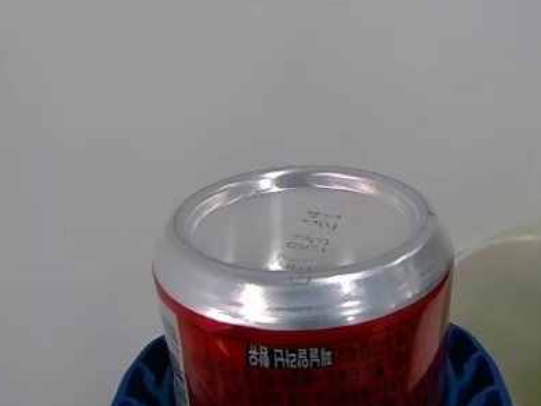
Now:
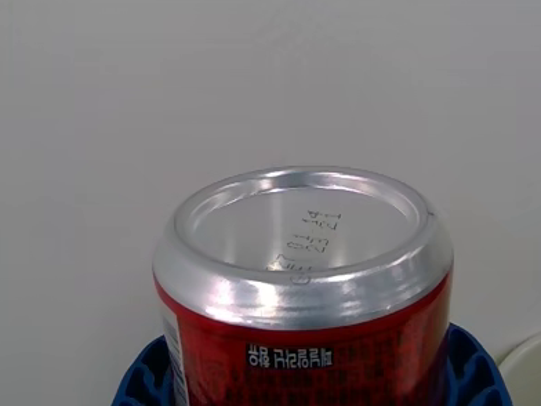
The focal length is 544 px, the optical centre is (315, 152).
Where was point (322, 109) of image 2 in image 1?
[313, 131]
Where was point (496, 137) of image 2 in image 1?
[421, 132]
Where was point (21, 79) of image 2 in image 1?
[156, 139]
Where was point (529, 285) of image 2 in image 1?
[451, 218]
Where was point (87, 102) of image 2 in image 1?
[188, 146]
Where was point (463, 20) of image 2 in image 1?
[394, 69]
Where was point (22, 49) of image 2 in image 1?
[156, 124]
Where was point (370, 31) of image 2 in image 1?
[339, 85]
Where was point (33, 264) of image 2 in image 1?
[161, 232]
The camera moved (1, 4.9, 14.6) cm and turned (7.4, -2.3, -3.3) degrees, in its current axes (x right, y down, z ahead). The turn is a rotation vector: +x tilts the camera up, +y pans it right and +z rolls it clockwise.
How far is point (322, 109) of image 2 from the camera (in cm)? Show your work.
Match in image 1: (313, 131)
Lens distortion: small
With the camera's turn undone = (313, 131) rotated by (-7.4, 2.3, 3.3) degrees = (334, 202)
Shift in y = 202 - 109 = 93 px
Pixels from centre = 202 - 152 = 50 px
Depth = (focal length × move down - pixels from centre × move ahead) / shift = (544 × 4.9 - 50 × 14.6) / 93 = (2665.6 - 730) / 93 = 1935.6 / 93 = 20.8 cm
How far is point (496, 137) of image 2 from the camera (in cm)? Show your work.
Match in image 1: (421, 132)
Lens distortion: small
With the camera's turn undone = (421, 132) rotated by (-7.4, 2.3, 3.3) degrees = (443, 209)
Shift in y = 209 - 137 = 72 px
Pixels from centre = 209 - 152 = 57 px
Depth = (focal length × move down - pixels from centre × move ahead) / shift = (544 × 4.9 - 57 × 14.6) / 72 = (2665.6 - 832.2) / 72 = 1833.4 / 72 = 25.5 cm
